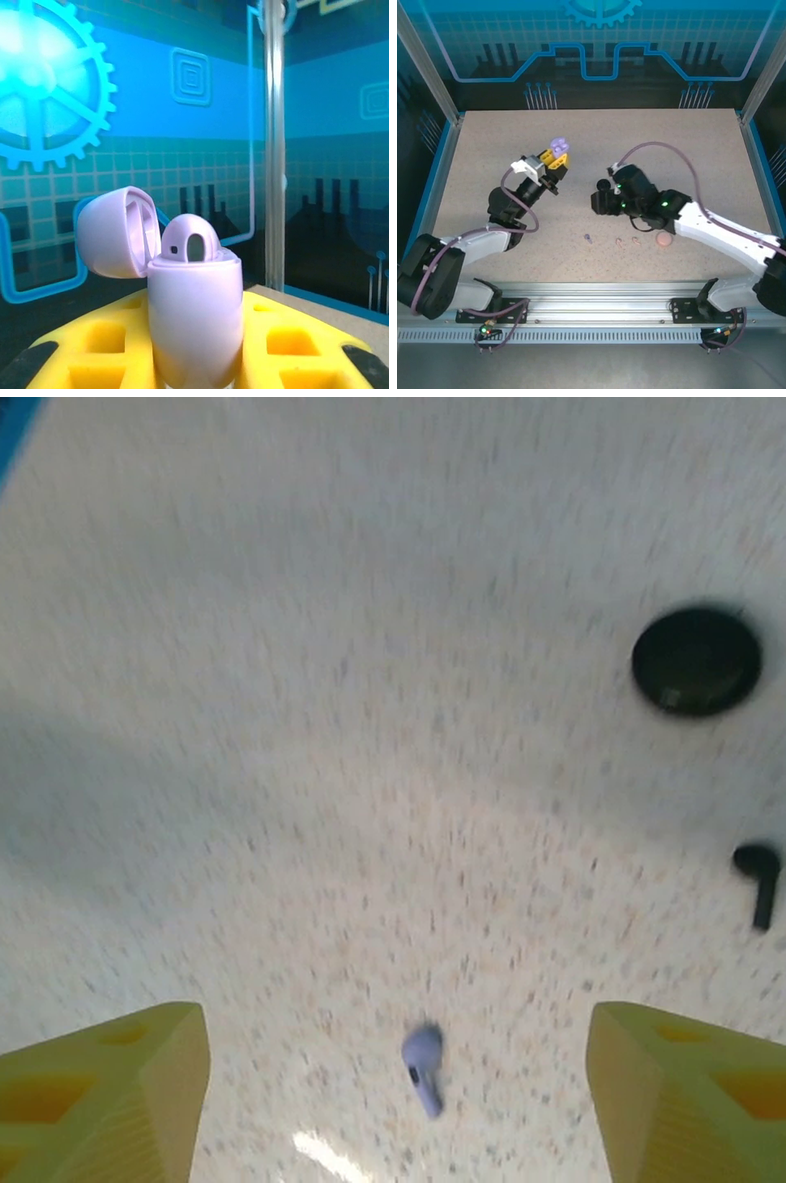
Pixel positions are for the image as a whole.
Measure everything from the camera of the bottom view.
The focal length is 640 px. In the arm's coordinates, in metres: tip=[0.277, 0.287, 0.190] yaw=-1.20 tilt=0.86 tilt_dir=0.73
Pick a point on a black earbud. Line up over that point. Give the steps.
Black earbud: at (763, 885)
Where the gripper would land: (569, 1019)
Gap right in the image ~ 0.074 m
Gap up in the image ~ 0.045 m
Image right, in the arm's axes = (cos(yaw), sin(yaw)) = (cos(-1.20), sin(-1.20)) = (0.362, -0.932)
Image up, in the arm's axes = (-sin(yaw), cos(yaw)) = (0.932, 0.362)
Move = gap right * image right + gap up * image up = 0.074 * (0.362, -0.932) + 0.045 * (0.932, 0.362) = (0.069, -0.053) m
Target = tip + move = (0.277, 0.287) + (0.069, -0.053) = (0.346, 0.234) m
Length of the move = sqrt(0.069**2 + (-0.053)**2) = 0.087 m
Lined up to begin with (within 0.02 m)? 0.087 >= 0.02, so no
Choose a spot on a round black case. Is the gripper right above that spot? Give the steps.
Round black case: at (696, 659)
Where the gripper would land: (569, 1019)
Gap right in the image ~ 0.065 m
Gap up in the image ~ 0.134 m
Image right, in the arm's axes = (cos(yaw), sin(yaw)) = (cos(-1.20), sin(-1.20)) = (0.362, -0.932)
Image up, in the arm's axes = (-sin(yaw), cos(yaw)) = (0.932, 0.362)
Move = gap right * image right + gap up * image up = 0.065 * (0.362, -0.932) + 0.134 * (0.932, 0.362) = (0.148, -0.012) m
Target = tip + move = (0.277, 0.287) + (0.148, -0.012) = (0.425, 0.275) m
Length of the move = sqrt(0.148**2 + (-0.012)**2) = 0.148 m
Lined up (within 0.02 m)? 0.148 >= 0.02, so no
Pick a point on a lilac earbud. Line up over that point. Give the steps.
Lilac earbud: at (423, 1071)
Where the gripper would land: (569, 1019)
Gap right in the image ~ -0.059 m
Gap up in the image ~ -0.020 m
Image right, in the arm's axes = (cos(yaw), sin(yaw)) = (cos(-1.20), sin(-1.20)) = (0.362, -0.932)
Image up, in the arm's axes = (-sin(yaw), cos(yaw)) = (0.932, 0.362)
Move = gap right * image right + gap up * image up = -0.059 * (0.362, -0.932) + (-0.020) * (0.932, 0.362) = (-0.040, 0.048) m
Target = tip + move = (0.277, 0.287) + (-0.040, 0.048) = (0.237, 0.335) m
Length of the move = sqrt((-0.040)**2 + 0.048**2) = 0.062 m
Lined up to begin with (within 0.02 m)? 0.062 >= 0.02, so no
